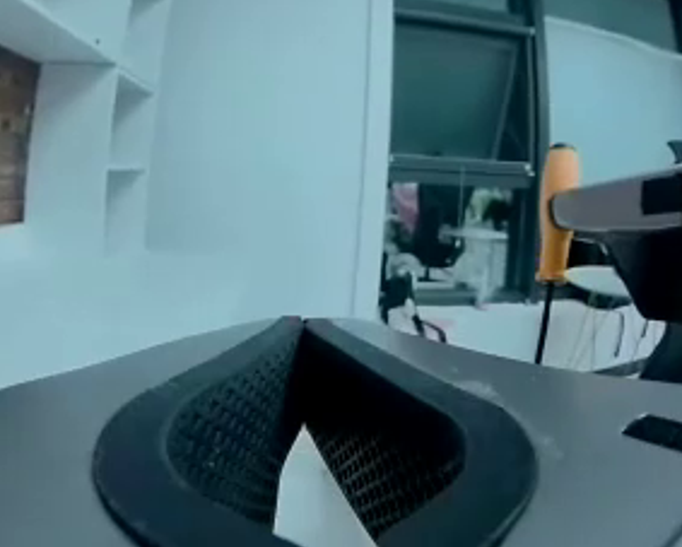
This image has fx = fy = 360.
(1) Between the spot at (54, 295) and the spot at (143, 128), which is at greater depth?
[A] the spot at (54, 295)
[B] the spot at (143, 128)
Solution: B
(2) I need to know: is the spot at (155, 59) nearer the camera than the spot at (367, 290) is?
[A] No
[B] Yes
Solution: B
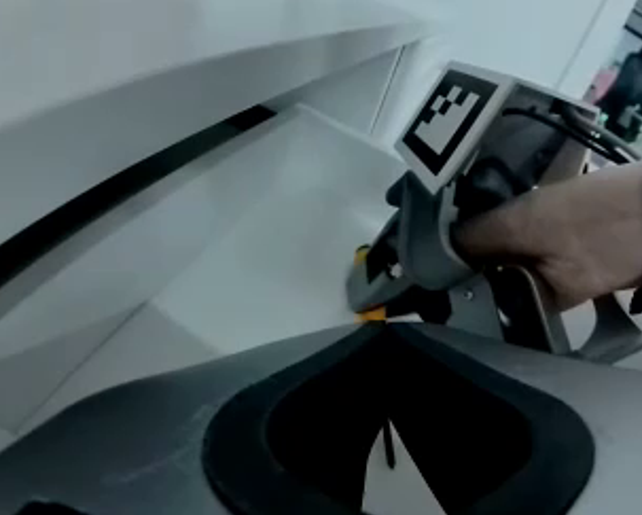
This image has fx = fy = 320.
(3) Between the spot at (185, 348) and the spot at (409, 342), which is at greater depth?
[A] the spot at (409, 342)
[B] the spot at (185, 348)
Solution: B
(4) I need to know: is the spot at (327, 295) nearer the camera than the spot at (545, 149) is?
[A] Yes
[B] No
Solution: B
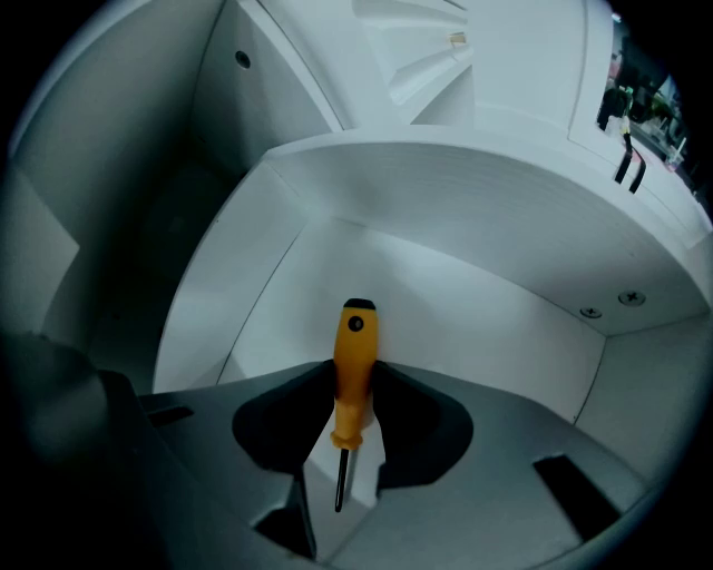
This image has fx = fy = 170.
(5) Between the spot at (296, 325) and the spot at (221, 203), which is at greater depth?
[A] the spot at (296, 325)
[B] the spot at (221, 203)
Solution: B
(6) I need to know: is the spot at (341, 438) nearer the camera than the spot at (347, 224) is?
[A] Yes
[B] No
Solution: A
